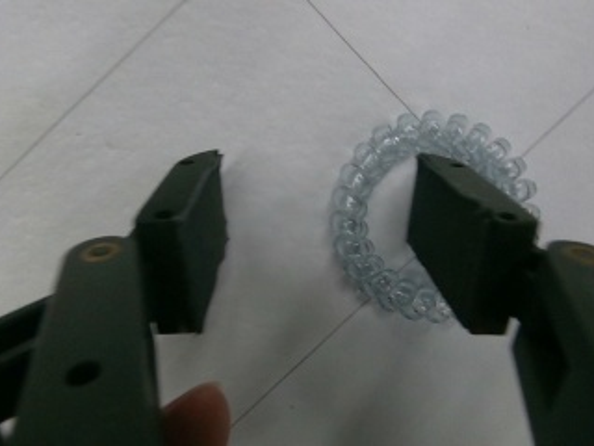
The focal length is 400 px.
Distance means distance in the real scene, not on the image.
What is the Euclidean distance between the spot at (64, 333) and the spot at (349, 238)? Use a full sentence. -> The spot at (64, 333) and the spot at (349, 238) are 7.2 centimeters apart.
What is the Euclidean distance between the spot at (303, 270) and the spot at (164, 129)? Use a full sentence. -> The spot at (303, 270) and the spot at (164, 129) are 5.4 centimeters apart.
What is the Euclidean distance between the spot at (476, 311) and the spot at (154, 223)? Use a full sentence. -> The spot at (476, 311) and the spot at (154, 223) are 6.0 centimeters apart.
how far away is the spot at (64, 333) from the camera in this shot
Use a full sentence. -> From the viewpoint of this photo, the spot at (64, 333) is 5.4 centimeters away.
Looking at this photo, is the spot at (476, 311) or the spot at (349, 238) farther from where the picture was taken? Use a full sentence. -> Between the spot at (476, 311) and the spot at (349, 238), the object deeper in the scene is the spot at (349, 238).
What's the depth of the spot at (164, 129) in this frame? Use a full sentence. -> As far as I can tell, the spot at (164, 129) is 10.9 centimeters from the camera.
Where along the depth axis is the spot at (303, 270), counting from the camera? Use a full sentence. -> The depth of the spot at (303, 270) is 11.0 centimeters.
